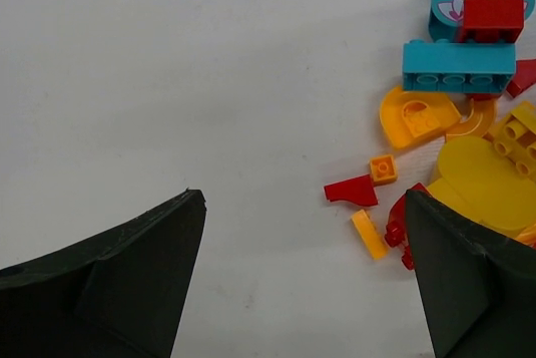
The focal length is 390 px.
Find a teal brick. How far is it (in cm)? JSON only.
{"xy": [459, 66], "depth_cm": 22.5}
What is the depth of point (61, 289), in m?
0.069
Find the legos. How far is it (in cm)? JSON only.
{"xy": [464, 149], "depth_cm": 22.7}
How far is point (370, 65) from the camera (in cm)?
28.6
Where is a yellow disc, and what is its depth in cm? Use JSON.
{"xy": [489, 182], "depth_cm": 21.6}
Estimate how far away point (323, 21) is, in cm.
30.2
